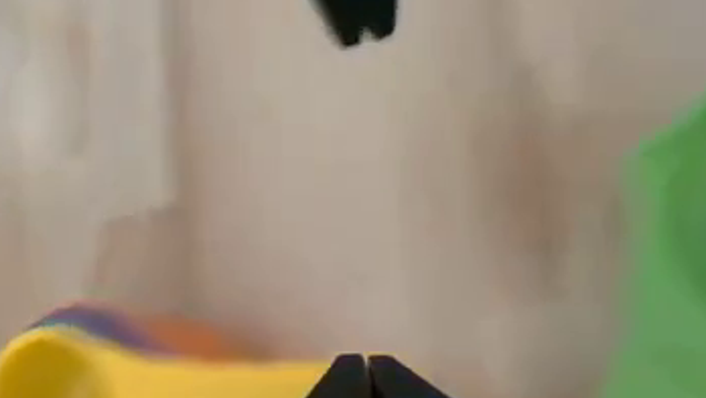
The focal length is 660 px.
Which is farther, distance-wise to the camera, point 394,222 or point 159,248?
point 159,248

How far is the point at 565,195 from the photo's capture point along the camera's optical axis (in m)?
0.193

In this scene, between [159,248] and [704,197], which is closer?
[704,197]

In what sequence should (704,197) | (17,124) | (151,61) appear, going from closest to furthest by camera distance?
(704,197)
(151,61)
(17,124)

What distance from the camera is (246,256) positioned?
238 millimetres

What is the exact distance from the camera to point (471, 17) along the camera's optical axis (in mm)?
219

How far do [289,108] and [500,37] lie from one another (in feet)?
0.252

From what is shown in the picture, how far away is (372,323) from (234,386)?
0.065 meters

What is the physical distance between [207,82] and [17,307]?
137 millimetres

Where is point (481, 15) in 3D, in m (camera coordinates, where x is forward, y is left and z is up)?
(0.218, -0.040, 0.057)

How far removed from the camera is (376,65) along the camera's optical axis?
23.1 cm

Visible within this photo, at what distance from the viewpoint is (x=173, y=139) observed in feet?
0.874

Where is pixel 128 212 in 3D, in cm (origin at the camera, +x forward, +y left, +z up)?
(26.9, 9.3, -0.6)

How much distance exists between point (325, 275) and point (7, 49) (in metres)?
0.224

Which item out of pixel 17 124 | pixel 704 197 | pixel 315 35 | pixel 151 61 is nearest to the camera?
pixel 704 197

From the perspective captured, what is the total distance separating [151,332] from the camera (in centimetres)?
18.9

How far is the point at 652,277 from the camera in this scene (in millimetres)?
178

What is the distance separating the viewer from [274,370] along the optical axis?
15.4cm

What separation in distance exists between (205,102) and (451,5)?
3.98 inches

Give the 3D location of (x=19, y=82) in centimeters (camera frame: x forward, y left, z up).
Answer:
(32.2, 16.5, 5.7)

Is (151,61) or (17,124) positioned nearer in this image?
(151,61)

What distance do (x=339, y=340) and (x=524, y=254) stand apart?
0.212ft

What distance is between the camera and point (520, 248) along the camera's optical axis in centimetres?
19.5
